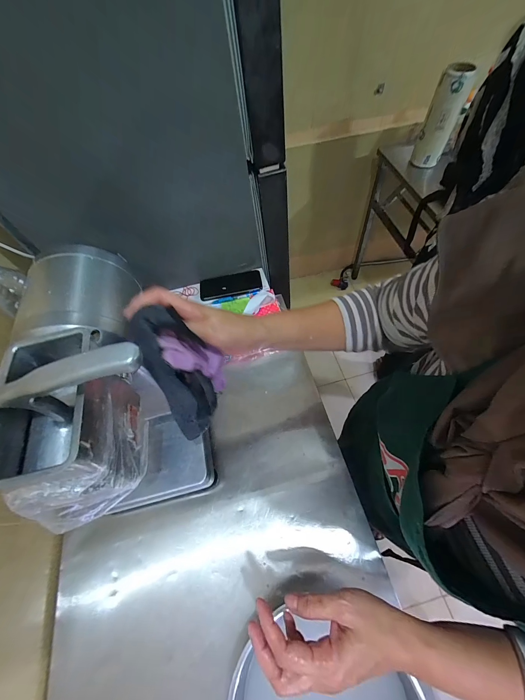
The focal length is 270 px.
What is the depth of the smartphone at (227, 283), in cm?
71.2
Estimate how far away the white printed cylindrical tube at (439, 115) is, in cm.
92.4
